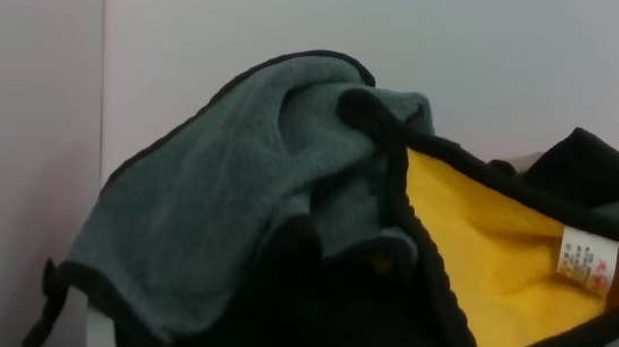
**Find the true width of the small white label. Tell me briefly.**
About 2.1 cm across.

